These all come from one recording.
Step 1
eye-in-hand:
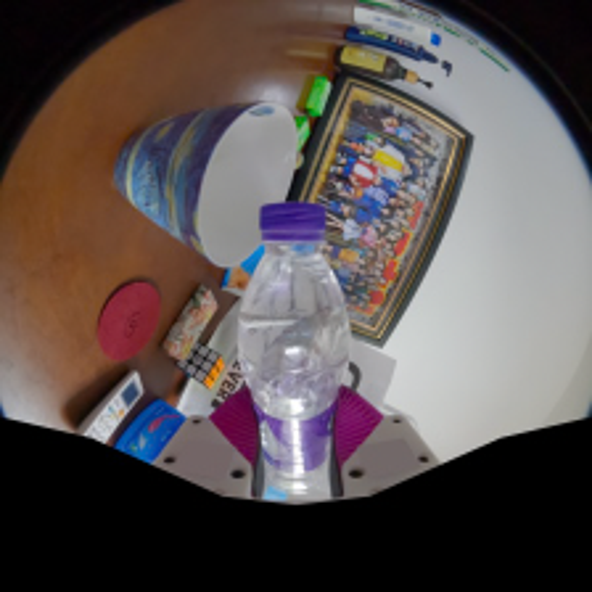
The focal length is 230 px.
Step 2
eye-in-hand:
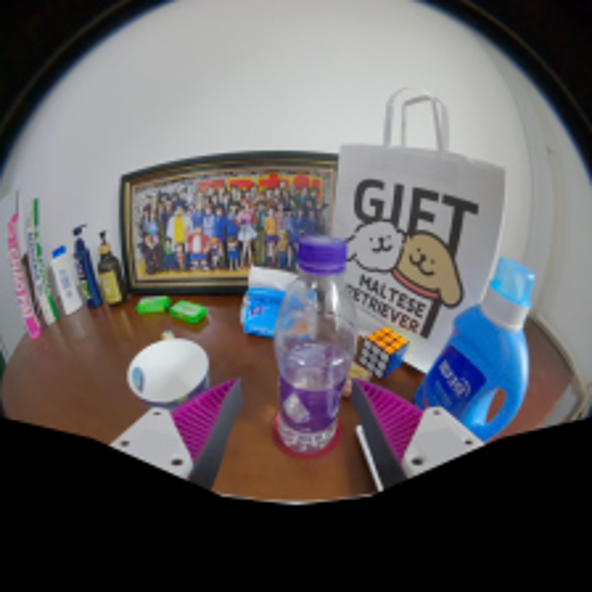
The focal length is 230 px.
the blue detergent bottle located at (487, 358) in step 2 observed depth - 159 mm.
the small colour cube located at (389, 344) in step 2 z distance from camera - 330 mm.
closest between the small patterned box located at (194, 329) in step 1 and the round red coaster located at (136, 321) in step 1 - The round red coaster.
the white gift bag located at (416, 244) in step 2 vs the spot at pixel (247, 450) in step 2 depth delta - 78 mm.
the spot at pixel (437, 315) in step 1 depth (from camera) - 535 mm.
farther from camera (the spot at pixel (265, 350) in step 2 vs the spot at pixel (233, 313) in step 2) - The spot at pixel (233, 313) in step 2.
